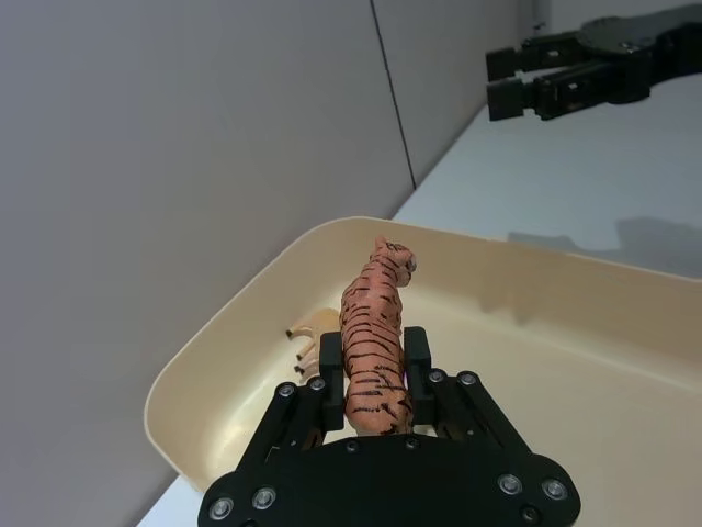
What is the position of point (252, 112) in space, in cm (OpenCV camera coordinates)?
(-7.2, -11.3, 31.9)

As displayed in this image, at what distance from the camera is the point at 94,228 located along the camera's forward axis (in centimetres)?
24.4

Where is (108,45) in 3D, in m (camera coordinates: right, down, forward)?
(-0.129, -0.117, 0.227)

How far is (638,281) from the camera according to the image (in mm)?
268

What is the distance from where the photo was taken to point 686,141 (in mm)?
497

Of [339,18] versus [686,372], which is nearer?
[686,372]

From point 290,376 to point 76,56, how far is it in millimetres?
253

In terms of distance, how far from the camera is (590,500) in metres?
0.243

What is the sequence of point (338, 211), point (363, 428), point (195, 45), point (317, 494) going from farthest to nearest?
point (338, 211)
point (195, 45)
point (363, 428)
point (317, 494)

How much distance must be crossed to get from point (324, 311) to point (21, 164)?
0.243 metres

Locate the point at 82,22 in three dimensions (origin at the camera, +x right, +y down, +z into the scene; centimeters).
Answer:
(-13.5, -12.3, 21.6)

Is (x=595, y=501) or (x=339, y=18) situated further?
(x=339, y=18)

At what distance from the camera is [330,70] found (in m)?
0.379

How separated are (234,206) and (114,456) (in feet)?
0.626

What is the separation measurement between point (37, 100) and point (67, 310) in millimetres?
111

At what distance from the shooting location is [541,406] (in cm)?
29.2

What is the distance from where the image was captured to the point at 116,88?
0.236 metres

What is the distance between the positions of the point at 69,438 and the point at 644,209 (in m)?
0.515

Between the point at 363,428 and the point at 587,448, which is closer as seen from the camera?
the point at 363,428

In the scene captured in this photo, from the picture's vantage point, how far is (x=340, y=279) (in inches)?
16.50

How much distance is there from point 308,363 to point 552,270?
0.197 m

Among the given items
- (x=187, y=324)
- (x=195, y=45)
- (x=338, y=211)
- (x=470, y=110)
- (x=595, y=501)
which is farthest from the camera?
(x=470, y=110)

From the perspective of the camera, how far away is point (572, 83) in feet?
0.690
